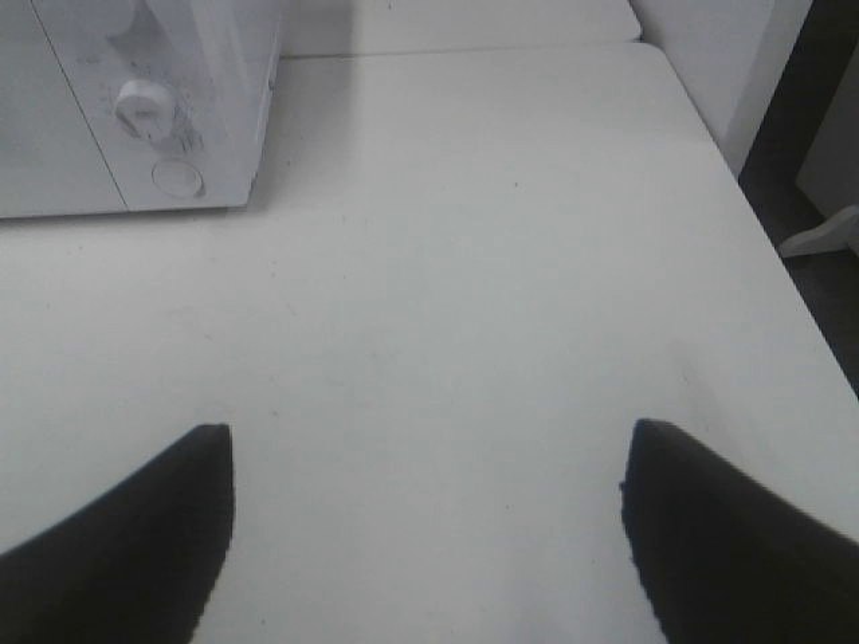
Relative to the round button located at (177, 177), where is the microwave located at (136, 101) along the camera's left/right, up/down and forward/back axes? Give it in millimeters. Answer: Left: 1 millimeter; up: 37 millimeters; back: 67 millimeters.
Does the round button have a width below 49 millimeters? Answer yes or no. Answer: Yes.
